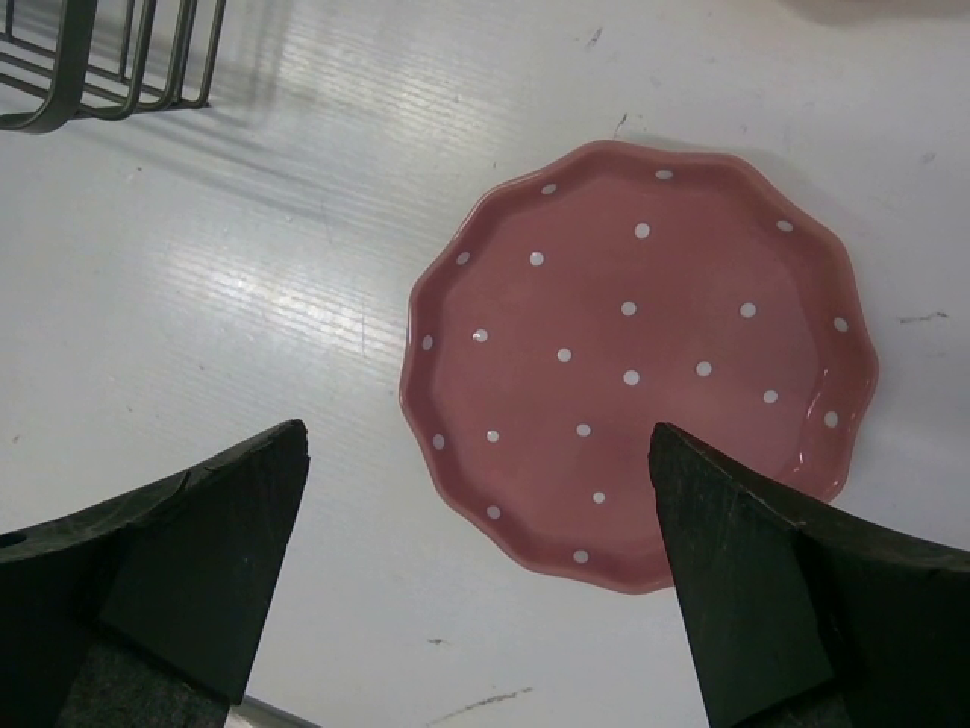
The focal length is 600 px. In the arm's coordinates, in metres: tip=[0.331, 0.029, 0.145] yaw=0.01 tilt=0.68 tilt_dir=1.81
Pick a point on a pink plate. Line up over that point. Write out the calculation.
Pink plate: pixel (637, 349)
Going straight down, the gripper lands at: (538, 343)
Gap right in the image ≈ 0.044 m
Gap up in the image ≈ -0.001 m
Image right, in the arm's axes = (cos(yaw), sin(yaw)) = (cos(0.01), sin(0.01)) = (1.000, 0.010)
Image up, in the arm's axes = (-sin(yaw), cos(yaw)) = (-0.010, 1.000)
Move = gap right · image right + gap up · image up = 0.044 · (1.000, 0.010) + (-0.001) · (-0.010, 1.000) = (0.044, -0.001) m
Goal = tip + move = (0.331, 0.029) + (0.044, -0.001) = (0.375, 0.028) m
Length of the move = √(0.044² + (-0.001)²) = 0.044 m
Lined up before the move (within 0.02 m)? 0.044 ≥ 0.02, so no
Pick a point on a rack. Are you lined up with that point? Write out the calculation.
Rack: pixel (106, 61)
Going straight down, the gripper lands at: (538, 343)
Gap right in the image ≈ -0.207 m
Gap up in the image ≈ 0.130 m
Image right, in the arm's axes = (cos(yaw), sin(yaw)) = (cos(0.01), sin(0.01)) = (1.000, 0.010)
Image up, in the arm's axes = (-sin(yaw), cos(yaw)) = (-0.010, 1.000)
Move = gap right · image right + gap up · image up = -0.207 · (1.000, 0.010) + 0.130 · (-0.010, 1.000) = (-0.208, 0.128) m
Goal = tip + move = (0.331, 0.029) + (-0.208, 0.128) = (0.123, 0.157) m
Length of the move = √((-0.208)² + 0.128²) = 0.244 m
Lined up (within 0.02 m)? 0.244 ≥ 0.02, so no
